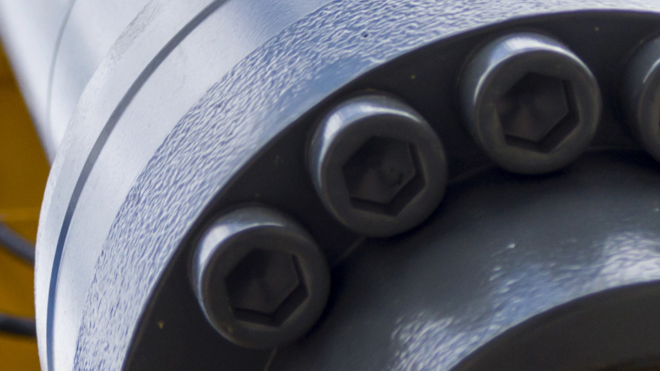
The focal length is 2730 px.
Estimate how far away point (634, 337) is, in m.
0.54
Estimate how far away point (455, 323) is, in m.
0.55
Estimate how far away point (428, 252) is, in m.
0.56
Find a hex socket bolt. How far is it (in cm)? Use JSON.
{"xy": [530, 102], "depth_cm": 56.2}
